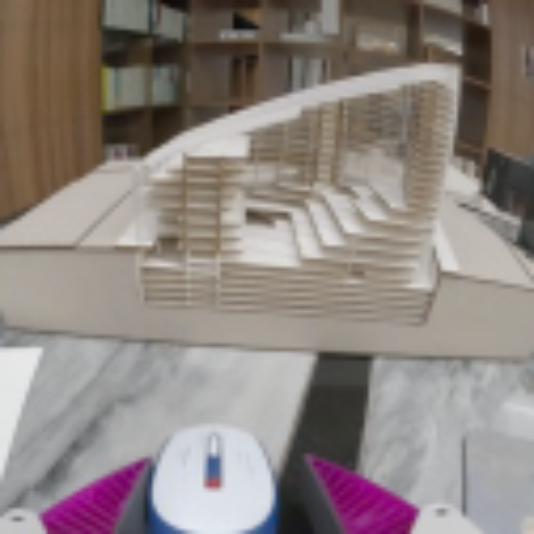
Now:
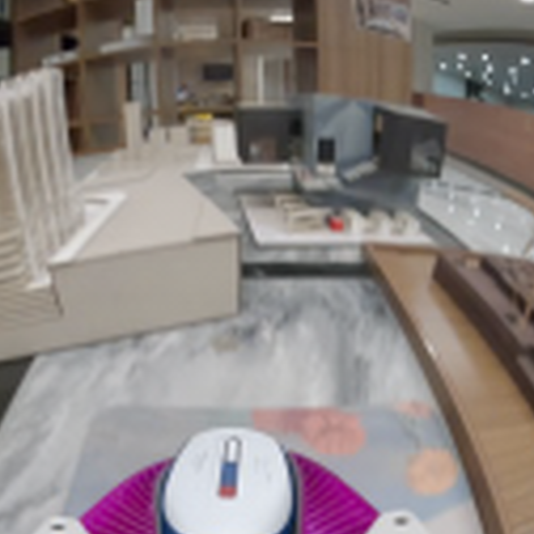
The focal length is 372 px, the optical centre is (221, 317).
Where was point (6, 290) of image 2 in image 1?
[385, 281]
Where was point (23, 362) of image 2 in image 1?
[358, 360]
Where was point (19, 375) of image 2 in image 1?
[363, 375]
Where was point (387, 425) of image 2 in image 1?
out of view
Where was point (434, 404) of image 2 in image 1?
out of view
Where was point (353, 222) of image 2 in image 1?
out of view
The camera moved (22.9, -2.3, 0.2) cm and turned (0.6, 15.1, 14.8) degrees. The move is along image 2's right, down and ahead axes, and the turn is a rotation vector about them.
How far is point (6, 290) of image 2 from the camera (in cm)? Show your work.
In image 1: (385, 281)
Lens distortion: too large to triangulate
Depth ≈ 28.2 cm
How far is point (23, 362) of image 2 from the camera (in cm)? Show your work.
In image 1: (358, 360)
Lens distortion: too large to triangulate
Depth ≈ 31.4 cm
